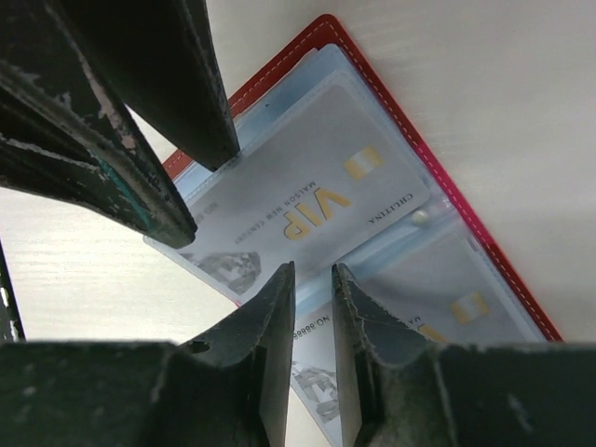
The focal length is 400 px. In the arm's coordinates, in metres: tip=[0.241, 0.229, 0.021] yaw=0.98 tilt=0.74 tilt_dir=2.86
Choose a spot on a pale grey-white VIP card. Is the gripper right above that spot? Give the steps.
Pale grey-white VIP card: pixel (322, 185)
Where the gripper would land: (318, 263)
Offset right in the picture ≈ 0.002 m
Offset up in the picture ≈ 0.030 m
Picture right, in the arm's axes = (cos(yaw), sin(yaw)) = (cos(0.98), sin(0.98)) = (0.557, 0.830)
Picture up, in the arm's axes = (-sin(yaw), cos(yaw)) = (-0.830, 0.557)
Move = offset right × picture right + offset up × picture up = 0.002 × (0.557, 0.830) + 0.030 × (-0.830, 0.557) = (-0.024, 0.018) m
New position = tip + move = (0.241, 0.229) + (-0.024, 0.018) = (0.217, 0.247) m
Length of the move = √((-0.024)² + 0.018²) = 0.030 m
Lined up (within 0.02 m)? 0.030 ≥ 0.02, so no
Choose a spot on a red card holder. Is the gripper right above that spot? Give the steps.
Red card holder: pixel (325, 33)
Where the gripper would land: (318, 263)
Offset right in the picture ≈ 0.002 m
Offset up in the picture ≈ 0.085 m
Picture right, in the arm's axes = (cos(yaw), sin(yaw)) = (cos(0.98), sin(0.98)) = (0.557, 0.830)
Picture up, in the arm's axes = (-sin(yaw), cos(yaw)) = (-0.830, 0.557)
Move = offset right × picture right + offset up × picture up = 0.002 × (0.557, 0.830) + 0.085 × (-0.830, 0.557) = (-0.069, 0.049) m
New position = tip + move = (0.241, 0.229) + (-0.069, 0.049) = (0.172, 0.278) m
Length of the move = √((-0.069)² + 0.049²) = 0.085 m
Lined up (within 0.02 m)? 0.085 ≥ 0.02, so no
